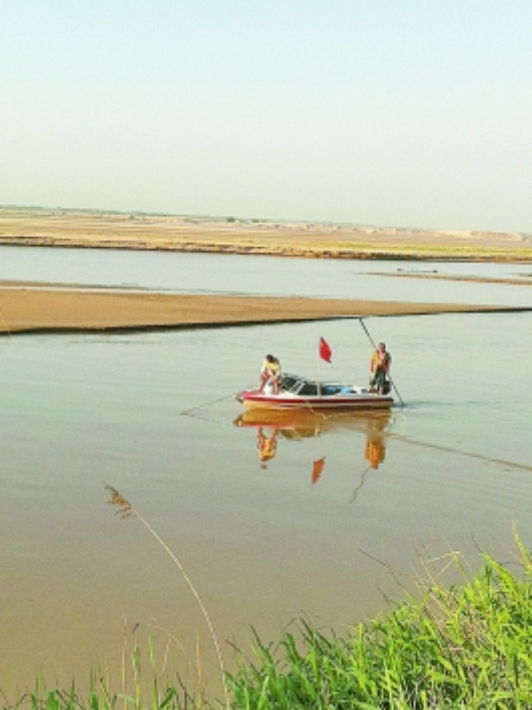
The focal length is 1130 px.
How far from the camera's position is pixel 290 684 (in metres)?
6.90

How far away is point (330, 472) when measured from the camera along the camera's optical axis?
20116 millimetres

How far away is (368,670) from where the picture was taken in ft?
24.1

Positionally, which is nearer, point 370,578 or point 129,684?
point 129,684

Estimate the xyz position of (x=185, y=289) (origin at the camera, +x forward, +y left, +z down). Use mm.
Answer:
(58926, 4221, -3417)

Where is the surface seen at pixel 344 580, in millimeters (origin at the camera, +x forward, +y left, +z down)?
(13455, -920, 2670)

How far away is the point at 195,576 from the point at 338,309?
130 ft

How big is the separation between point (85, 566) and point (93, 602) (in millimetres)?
1253

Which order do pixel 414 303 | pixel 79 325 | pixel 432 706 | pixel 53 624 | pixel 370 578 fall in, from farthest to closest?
1. pixel 414 303
2. pixel 79 325
3. pixel 370 578
4. pixel 53 624
5. pixel 432 706

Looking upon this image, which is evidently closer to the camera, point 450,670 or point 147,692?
point 450,670

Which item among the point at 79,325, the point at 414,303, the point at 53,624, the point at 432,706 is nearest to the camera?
the point at 432,706

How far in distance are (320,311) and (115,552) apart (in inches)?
1479

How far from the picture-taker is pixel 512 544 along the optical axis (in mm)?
15309

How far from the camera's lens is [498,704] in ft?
22.6

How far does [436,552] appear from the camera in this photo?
1502 cm

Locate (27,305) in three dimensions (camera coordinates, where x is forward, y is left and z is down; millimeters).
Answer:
(45585, 9757, -2001)

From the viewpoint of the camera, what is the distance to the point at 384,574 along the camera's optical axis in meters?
13.8

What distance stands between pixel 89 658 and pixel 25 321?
30859 mm

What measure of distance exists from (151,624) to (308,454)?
10518 millimetres

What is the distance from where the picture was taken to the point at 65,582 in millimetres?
12644

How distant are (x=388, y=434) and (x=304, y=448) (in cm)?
256

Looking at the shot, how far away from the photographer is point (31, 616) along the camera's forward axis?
1149 cm

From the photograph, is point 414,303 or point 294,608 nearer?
point 294,608
